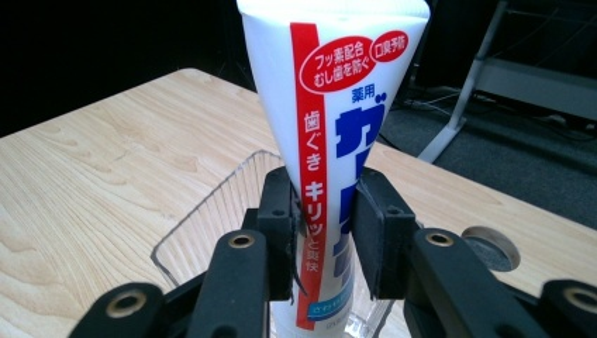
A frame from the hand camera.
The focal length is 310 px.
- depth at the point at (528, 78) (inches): 49.6
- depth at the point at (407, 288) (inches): 3.0
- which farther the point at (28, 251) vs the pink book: can't see any pink book
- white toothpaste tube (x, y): (331, 120)
